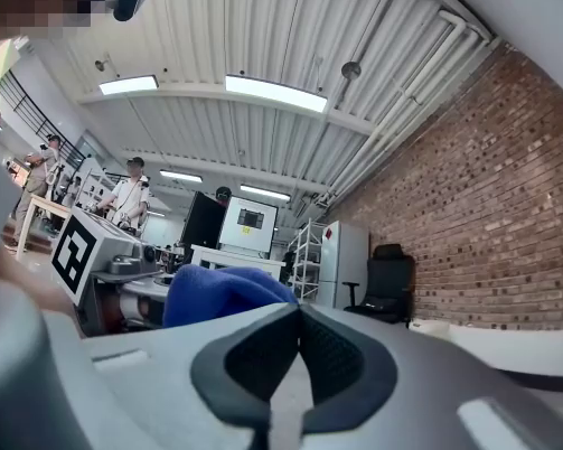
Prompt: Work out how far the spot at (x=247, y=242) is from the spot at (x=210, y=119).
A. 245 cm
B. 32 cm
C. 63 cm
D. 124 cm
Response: A

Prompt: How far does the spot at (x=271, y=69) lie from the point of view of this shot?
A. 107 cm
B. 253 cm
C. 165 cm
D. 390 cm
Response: C

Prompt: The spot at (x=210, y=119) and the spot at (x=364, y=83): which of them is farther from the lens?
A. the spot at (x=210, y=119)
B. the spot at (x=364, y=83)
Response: A

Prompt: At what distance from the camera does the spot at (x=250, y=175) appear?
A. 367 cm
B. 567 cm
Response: A

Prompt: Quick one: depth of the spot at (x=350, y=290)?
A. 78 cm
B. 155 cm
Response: B

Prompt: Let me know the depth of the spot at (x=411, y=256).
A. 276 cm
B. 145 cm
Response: B

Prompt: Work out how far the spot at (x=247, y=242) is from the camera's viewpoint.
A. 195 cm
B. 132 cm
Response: B

